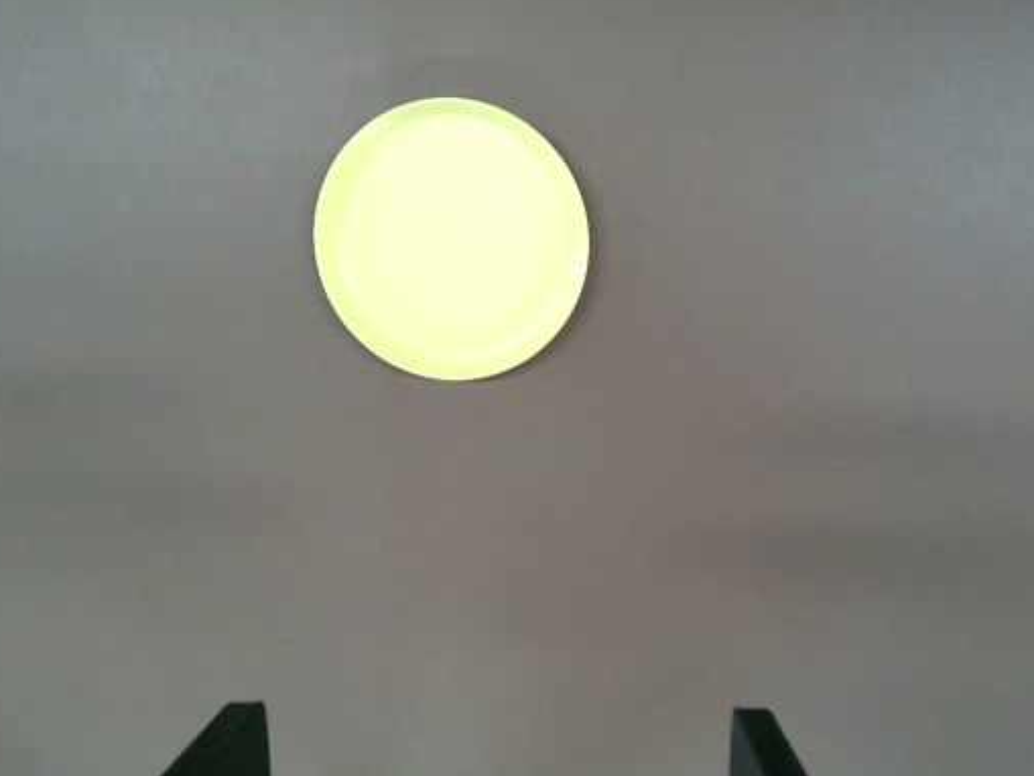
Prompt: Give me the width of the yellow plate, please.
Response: 18.4 cm

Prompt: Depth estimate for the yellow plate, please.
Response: 53.8 cm

